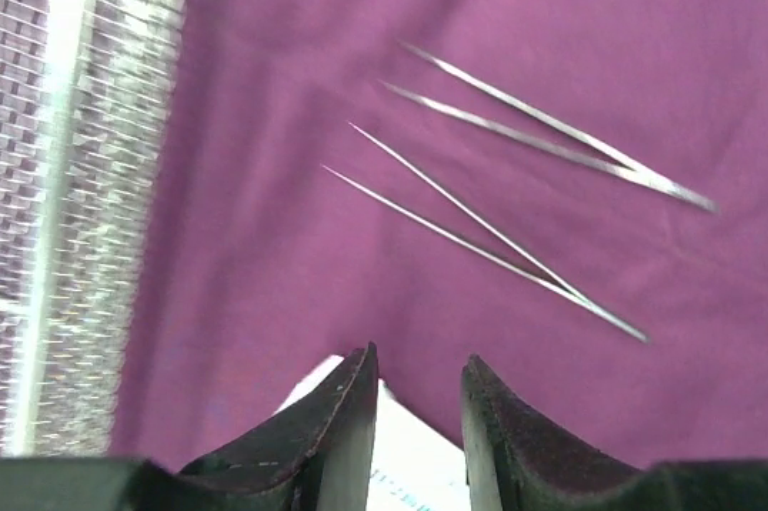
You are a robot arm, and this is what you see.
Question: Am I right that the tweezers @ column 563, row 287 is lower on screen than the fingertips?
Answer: No.

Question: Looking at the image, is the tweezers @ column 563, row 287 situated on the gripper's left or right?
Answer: Right, I think.

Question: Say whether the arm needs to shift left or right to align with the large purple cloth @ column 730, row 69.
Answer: Confirmed: right.

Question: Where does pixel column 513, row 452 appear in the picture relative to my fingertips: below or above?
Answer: Pixel column 513, row 452 appears below the fingertips in the picture.

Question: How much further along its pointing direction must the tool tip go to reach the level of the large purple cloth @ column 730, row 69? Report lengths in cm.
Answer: It's 8.8 centimeters.

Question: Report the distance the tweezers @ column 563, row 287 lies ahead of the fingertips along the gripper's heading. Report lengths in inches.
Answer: I'd say 2.1 inches.

